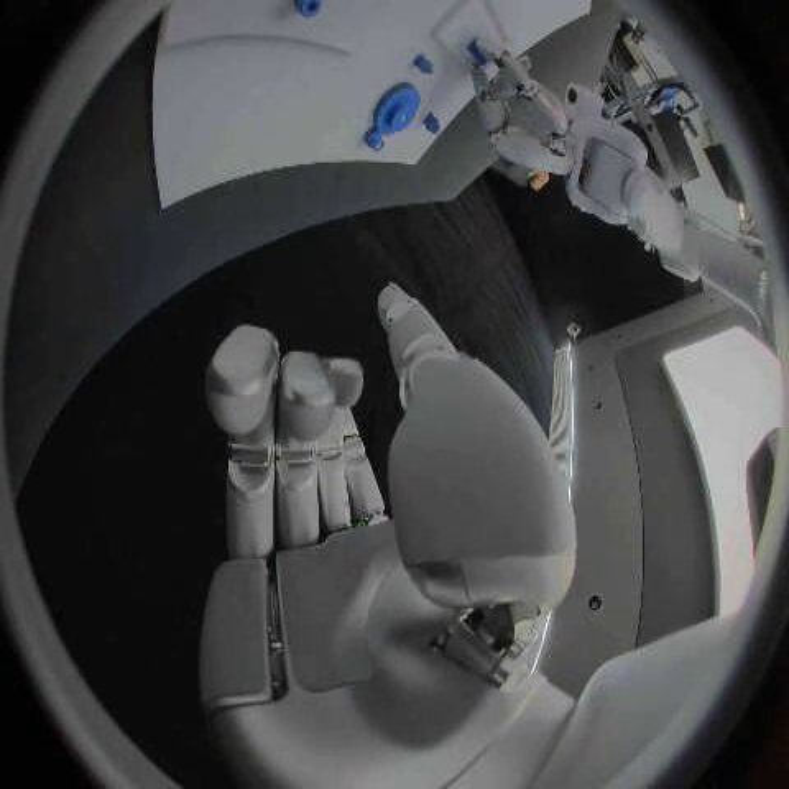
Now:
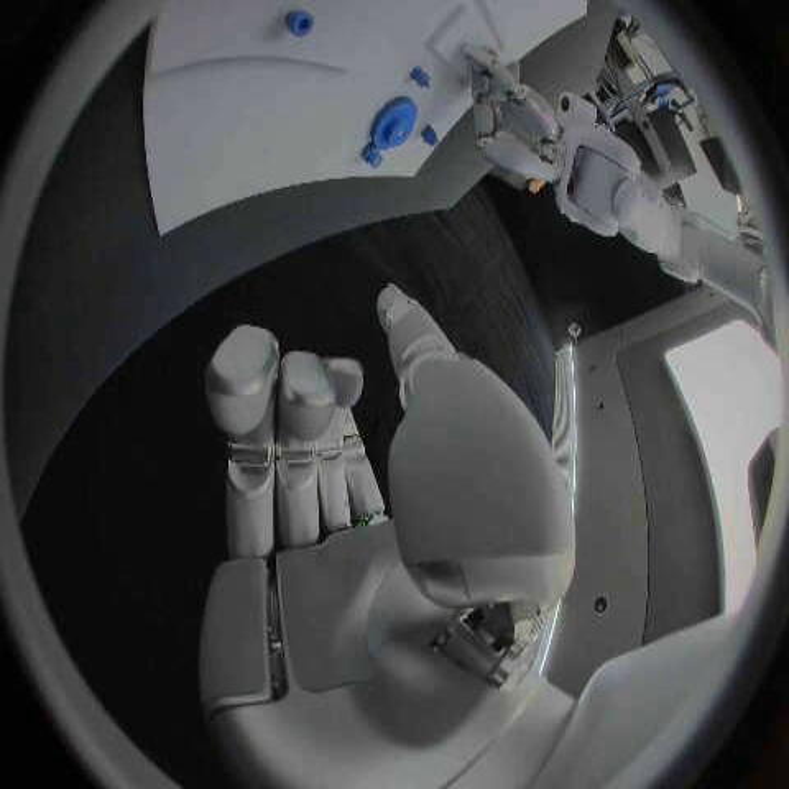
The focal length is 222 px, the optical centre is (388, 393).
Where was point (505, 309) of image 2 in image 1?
[505, 306]
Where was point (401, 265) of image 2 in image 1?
[402, 256]
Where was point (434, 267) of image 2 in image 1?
[435, 260]
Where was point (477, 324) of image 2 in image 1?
[477, 319]
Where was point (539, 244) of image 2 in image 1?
[541, 242]
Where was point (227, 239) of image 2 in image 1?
[229, 216]
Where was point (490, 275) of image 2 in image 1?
[491, 271]
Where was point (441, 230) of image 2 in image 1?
[442, 224]
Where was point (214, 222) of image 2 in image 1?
[216, 198]
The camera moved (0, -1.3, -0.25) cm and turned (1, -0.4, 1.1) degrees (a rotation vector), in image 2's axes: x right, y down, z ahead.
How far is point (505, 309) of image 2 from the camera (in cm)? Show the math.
Match in image 1: (505, 306)
Lens distortion: too large to triangulate
Depth ≈ 157.7 cm
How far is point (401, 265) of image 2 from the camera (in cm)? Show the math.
Match in image 1: (402, 256)
Lens distortion: too large to triangulate
Depth ≈ 94.7 cm
